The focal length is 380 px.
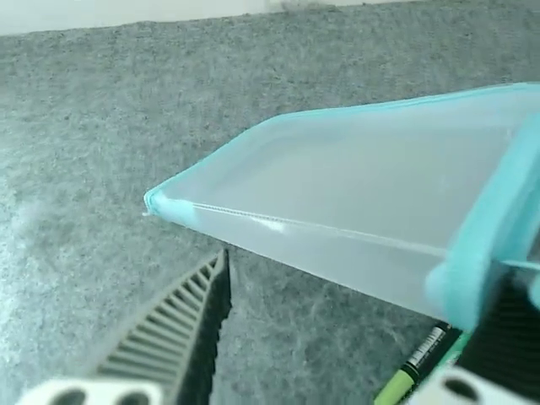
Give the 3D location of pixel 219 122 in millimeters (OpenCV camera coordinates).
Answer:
(-31, -53, 271)

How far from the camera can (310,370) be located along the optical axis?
8.02 inches

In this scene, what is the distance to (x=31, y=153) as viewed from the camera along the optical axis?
0.25m

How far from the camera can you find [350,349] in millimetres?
207

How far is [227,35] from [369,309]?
22.1 centimetres

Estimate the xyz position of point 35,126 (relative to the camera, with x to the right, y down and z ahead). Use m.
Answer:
(-0.158, -0.050, 0.266)

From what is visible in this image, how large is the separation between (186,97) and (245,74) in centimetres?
4.6

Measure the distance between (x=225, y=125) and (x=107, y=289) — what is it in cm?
13.1

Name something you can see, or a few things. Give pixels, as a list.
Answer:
- translucent pouch [363, 186]
- green marker [413, 371]

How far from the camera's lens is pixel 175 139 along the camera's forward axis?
268 millimetres

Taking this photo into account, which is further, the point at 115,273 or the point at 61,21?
the point at 61,21

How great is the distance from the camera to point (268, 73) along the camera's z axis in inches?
11.13

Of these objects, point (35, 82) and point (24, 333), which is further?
point (35, 82)

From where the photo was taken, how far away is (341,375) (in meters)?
0.20

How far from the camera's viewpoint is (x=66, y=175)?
0.25 meters

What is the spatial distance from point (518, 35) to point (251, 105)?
202 millimetres

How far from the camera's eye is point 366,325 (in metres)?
0.21
